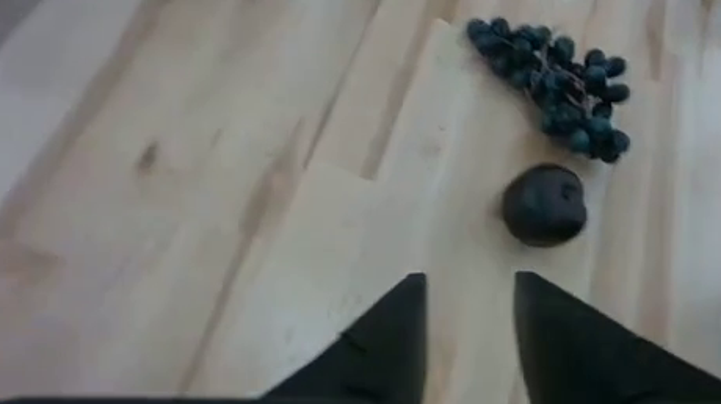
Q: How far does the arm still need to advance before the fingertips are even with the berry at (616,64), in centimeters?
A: Something like 30 centimeters.
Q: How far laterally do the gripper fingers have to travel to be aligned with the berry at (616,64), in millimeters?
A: Approximately 133 millimeters right.
